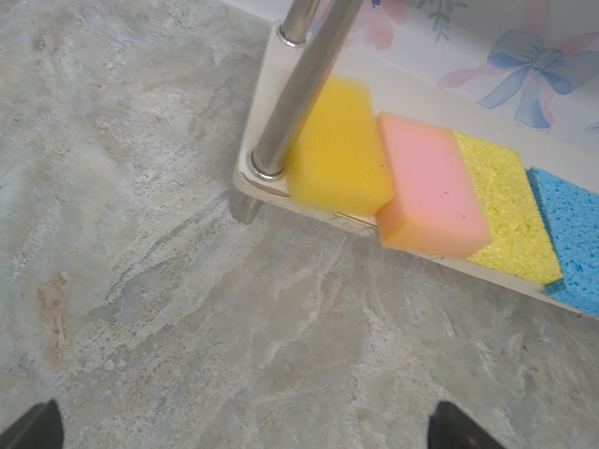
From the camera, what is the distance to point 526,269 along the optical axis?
0.319m

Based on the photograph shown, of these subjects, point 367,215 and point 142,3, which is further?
point 142,3

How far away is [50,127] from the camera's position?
29.2cm

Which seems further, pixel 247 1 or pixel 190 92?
pixel 247 1

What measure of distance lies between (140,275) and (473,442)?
0.778ft

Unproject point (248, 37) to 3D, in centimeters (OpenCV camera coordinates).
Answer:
(-6.4, -21.2, 45.2)

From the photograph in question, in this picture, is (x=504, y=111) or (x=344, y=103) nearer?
(x=344, y=103)

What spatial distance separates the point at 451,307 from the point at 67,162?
1.167 ft

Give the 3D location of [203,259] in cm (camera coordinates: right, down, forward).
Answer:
(-7.7, 2.5, 29.6)

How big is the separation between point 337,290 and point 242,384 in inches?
4.36

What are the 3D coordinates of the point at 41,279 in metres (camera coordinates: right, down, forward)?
(-0.176, 0.035, 0.239)

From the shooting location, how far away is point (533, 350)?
0.393 meters

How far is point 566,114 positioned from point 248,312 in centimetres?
57.5

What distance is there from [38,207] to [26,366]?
0.106 meters

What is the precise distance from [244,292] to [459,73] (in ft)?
1.498

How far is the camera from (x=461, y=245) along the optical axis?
0.292 metres

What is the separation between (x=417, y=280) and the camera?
0.375 meters

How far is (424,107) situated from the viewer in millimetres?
396

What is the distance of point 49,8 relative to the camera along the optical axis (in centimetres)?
35.1

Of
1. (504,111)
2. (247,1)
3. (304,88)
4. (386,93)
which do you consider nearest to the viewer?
(304,88)

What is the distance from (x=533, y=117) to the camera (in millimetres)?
624

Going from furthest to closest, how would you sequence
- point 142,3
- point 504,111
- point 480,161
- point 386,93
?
point 504,111
point 142,3
point 386,93
point 480,161

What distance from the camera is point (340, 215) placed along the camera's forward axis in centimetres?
28.6
